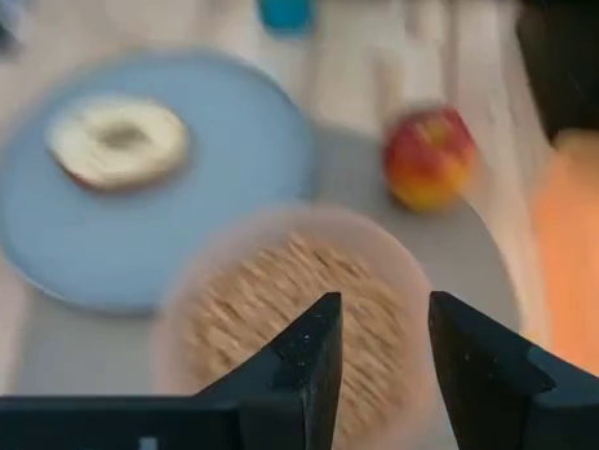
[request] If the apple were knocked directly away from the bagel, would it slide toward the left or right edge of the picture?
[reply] Right
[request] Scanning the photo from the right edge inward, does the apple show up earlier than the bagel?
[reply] Yes
